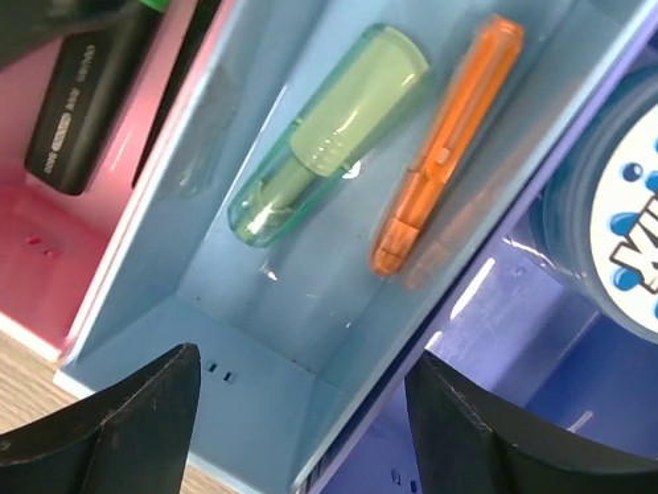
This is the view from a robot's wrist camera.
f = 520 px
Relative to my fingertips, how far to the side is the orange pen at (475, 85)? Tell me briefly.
Maybe 0.053 m to the right.
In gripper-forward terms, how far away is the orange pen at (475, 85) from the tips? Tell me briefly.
I'd say 0.066 m.
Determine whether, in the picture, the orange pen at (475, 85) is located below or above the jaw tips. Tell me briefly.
In the picture, the orange pen at (475, 85) is above the jaw tips.
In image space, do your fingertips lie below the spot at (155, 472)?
No.
